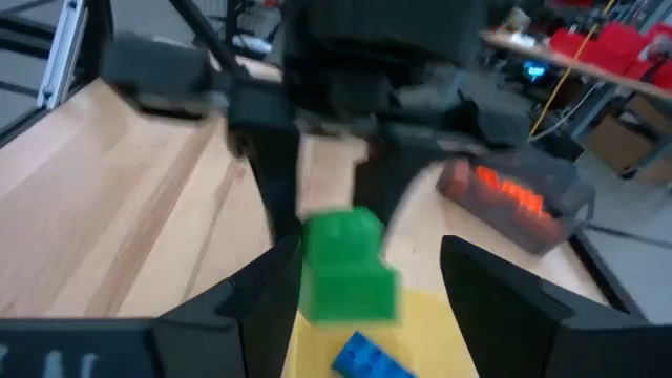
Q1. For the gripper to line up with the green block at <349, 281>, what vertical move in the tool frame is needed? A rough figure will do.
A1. 0.02 meters down

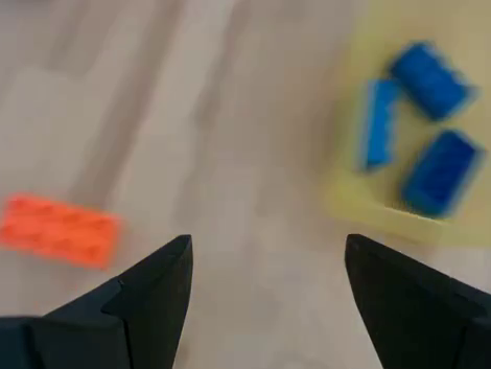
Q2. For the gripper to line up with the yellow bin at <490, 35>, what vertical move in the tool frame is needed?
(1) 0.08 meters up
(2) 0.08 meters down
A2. 1

